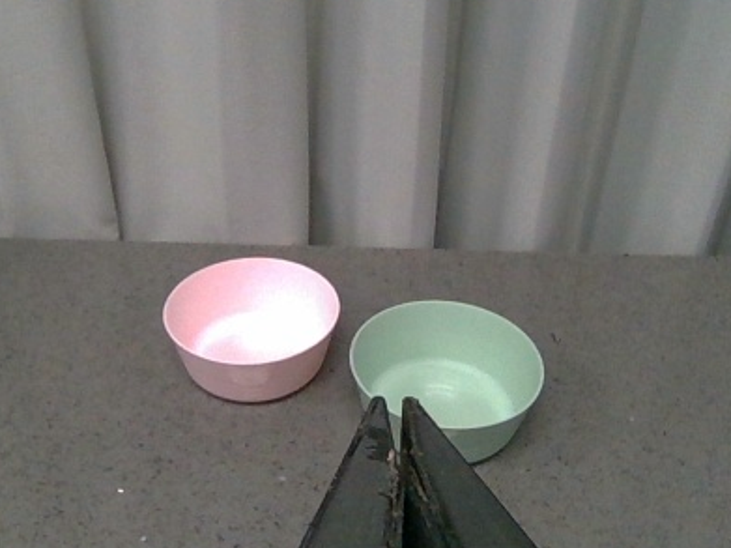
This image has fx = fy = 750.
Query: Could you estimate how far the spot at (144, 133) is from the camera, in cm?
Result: About 61.2 centimeters from the camera.
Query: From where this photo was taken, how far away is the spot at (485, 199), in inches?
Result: Close to 26.5 inches.
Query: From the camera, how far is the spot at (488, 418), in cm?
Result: Approximately 48.9 centimeters.
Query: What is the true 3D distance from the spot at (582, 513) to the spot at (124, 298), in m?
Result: Best guess: 0.369 meters.
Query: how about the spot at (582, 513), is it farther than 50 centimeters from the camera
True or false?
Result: false
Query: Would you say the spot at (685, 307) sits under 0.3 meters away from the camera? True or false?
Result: false
